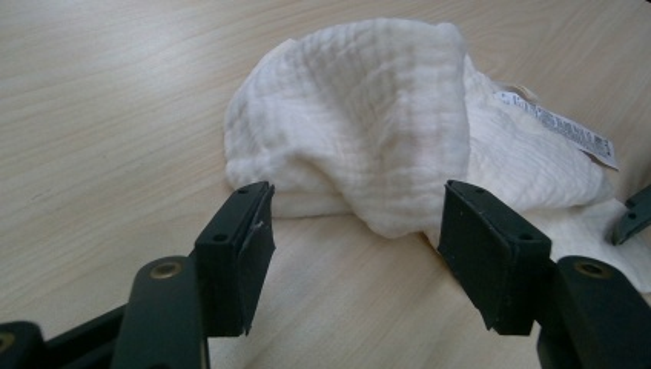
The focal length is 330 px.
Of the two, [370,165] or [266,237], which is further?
[370,165]

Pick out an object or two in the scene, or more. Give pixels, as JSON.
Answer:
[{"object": "printed label", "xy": [561, 131]}]

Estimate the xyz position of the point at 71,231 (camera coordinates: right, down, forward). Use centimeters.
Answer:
(-10.5, 1.9, 13.6)

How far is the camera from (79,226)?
138 mm

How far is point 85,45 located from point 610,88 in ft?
1.269

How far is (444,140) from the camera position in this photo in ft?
0.426

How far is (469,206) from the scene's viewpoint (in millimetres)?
84

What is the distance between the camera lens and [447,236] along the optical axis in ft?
0.308

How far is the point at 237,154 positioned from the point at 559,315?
0.138 meters

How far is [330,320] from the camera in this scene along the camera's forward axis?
0.135 meters

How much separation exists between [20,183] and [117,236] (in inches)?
1.98

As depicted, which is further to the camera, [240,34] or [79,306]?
[240,34]

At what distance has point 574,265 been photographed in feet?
0.215

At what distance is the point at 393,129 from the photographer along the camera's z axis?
135mm

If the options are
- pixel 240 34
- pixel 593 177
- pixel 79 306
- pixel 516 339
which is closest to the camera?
pixel 79 306

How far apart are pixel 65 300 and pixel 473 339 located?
162 mm

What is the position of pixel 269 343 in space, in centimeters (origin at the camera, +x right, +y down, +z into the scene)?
(-2.1, 6.0, 12.7)

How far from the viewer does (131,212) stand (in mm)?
145
